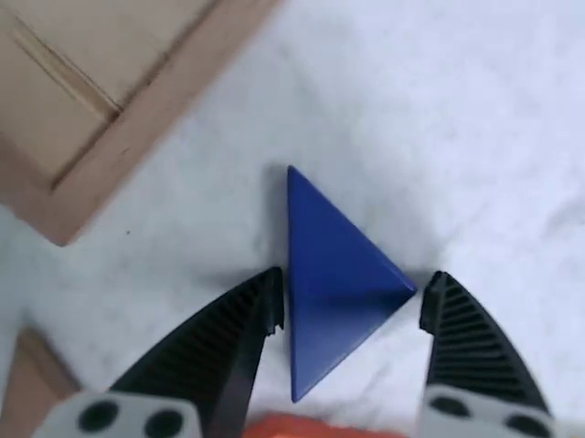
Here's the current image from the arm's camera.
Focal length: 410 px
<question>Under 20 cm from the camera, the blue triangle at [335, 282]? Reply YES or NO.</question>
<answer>YES</answer>
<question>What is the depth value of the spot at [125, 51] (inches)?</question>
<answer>The spot at [125, 51] sits about 3.9 in away.</answer>
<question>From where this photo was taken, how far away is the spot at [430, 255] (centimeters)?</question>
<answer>Around 11.8 cm.</answer>
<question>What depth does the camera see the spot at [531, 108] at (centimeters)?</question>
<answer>It's about 11.0 cm away.</answer>
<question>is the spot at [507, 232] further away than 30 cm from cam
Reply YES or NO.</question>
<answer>NO</answer>
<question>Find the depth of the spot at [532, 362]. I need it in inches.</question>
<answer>Estimated at 5.0 in.</answer>
